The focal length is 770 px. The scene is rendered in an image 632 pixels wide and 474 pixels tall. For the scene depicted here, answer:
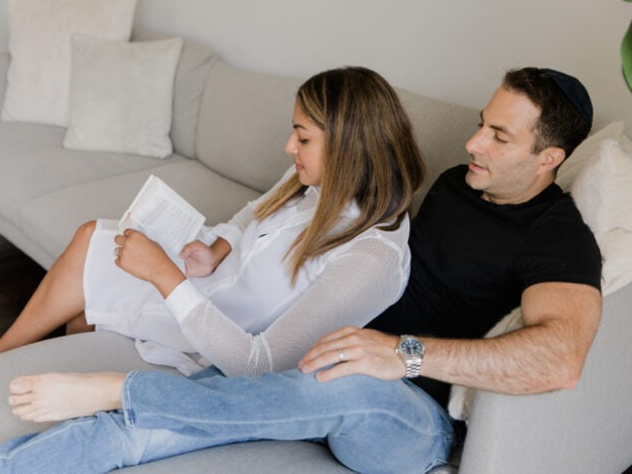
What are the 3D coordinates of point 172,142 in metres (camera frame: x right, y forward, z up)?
(-0.55, 2.96, 0.37)

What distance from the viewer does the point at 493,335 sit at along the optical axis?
4.63ft

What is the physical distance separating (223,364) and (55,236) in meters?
1.04

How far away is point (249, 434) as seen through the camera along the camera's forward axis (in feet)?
4.38

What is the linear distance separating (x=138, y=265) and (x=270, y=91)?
1123 millimetres

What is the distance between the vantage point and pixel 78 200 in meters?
2.45

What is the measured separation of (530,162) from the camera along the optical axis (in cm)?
153

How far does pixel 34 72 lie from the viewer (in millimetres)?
3064

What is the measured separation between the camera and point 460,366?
132cm

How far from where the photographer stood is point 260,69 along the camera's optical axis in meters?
2.96

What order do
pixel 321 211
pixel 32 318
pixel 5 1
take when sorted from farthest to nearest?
pixel 5 1, pixel 32 318, pixel 321 211

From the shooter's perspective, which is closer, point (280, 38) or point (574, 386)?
point (574, 386)

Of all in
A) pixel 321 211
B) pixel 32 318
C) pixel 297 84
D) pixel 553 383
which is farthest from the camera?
pixel 297 84

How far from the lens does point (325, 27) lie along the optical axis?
263cm

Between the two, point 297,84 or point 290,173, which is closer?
point 290,173

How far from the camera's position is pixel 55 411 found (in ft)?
4.50

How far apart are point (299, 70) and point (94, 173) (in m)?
0.82

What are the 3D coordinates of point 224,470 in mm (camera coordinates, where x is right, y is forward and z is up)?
(-160, 1332, -407)

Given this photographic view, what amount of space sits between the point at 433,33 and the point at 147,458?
59.6 inches

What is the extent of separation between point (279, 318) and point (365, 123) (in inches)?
16.8

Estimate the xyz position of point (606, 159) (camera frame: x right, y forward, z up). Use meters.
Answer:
(0.55, 1.47, 0.15)

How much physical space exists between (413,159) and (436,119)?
1.45 ft
